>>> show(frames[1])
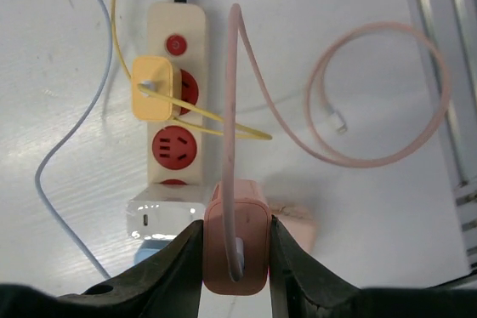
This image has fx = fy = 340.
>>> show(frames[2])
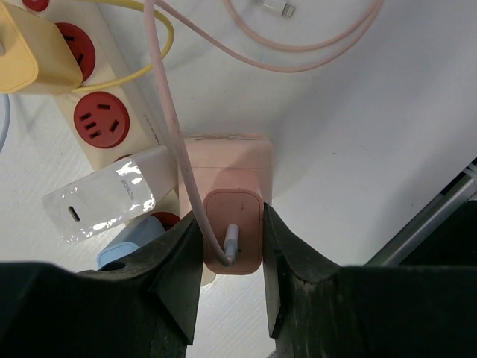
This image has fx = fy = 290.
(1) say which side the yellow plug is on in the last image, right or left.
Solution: Left.
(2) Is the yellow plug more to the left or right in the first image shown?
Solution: Left.
